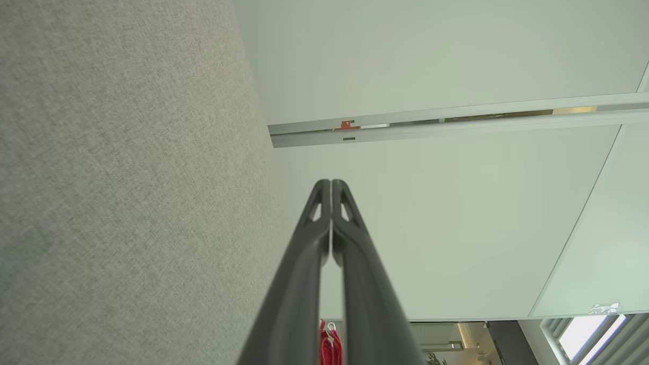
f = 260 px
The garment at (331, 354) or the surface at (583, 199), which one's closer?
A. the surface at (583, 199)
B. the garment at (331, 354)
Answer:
B
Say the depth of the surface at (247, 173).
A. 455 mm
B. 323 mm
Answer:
B
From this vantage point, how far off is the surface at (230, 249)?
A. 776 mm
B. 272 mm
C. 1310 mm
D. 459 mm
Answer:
B
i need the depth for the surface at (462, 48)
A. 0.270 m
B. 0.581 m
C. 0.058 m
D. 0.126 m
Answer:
B
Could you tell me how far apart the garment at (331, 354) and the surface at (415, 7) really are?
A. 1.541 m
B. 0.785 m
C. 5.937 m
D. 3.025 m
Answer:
B
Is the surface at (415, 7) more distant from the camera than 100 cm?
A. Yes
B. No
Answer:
B
